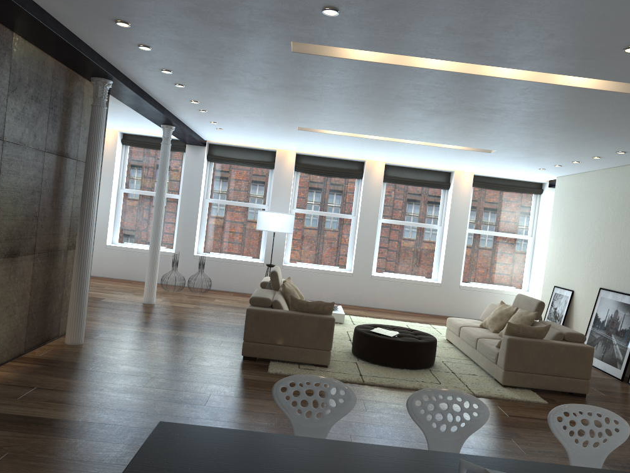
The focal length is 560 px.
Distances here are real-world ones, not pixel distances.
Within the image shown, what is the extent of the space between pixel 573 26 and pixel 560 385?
431 centimetres

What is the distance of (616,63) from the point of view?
13.0 feet

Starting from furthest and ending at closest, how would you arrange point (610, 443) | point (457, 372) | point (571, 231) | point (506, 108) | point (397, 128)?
point (571, 231) > point (397, 128) > point (457, 372) > point (506, 108) > point (610, 443)

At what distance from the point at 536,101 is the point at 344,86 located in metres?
1.83

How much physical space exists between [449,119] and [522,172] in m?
4.61

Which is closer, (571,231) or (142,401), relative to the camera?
(142,401)

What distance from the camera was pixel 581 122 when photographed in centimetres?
588

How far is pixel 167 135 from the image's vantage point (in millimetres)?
8940

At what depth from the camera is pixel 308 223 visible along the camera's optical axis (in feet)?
38.5

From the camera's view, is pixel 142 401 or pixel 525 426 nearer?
pixel 142 401

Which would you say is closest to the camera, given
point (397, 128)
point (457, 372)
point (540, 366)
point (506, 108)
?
point (506, 108)

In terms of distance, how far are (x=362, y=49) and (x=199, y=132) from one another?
20.4ft

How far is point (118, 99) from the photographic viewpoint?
711 cm

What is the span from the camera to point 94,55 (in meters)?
5.27

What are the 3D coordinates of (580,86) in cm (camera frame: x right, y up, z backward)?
(221, 125, -464)

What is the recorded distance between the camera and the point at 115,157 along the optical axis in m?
11.3

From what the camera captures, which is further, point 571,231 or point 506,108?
point 571,231

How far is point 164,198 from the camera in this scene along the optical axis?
9.01m

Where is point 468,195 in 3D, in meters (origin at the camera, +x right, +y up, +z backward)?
(3.16, 0.85, -11.46)

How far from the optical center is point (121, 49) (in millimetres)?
5101

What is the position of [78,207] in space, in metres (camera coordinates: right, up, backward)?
(-2.71, 0.33, -6.36)

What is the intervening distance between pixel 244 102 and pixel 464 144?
329 cm

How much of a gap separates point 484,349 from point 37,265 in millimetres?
5196
